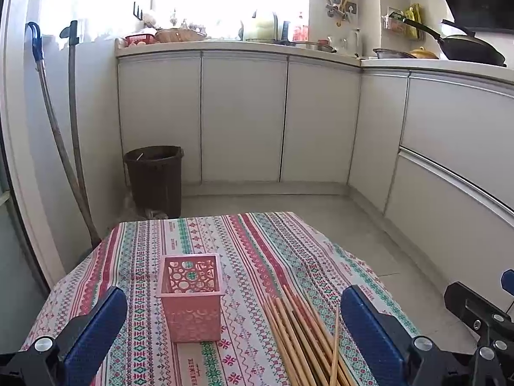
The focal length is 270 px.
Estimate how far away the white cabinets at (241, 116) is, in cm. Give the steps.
Real span ~ 40.0 cm
Edge pixels: (200, 115), (284, 119)
Span in pixels = sqrt((284 - 200)**2 + (119 - 115)**2) = 84 px
Depth = focal length * real span / span in pixels = 270 * 40.0 / 84 = 128.6 cm
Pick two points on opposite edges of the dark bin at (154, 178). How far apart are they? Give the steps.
Real span ~ 22.1 cm
Edge pixels: (129, 183), (181, 181)
Span in pixels = sqrt((181 - 129)**2 + (183 - 181)**2) = 52 px
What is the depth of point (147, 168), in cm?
97.9
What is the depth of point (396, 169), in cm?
95.0
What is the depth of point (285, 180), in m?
1.371
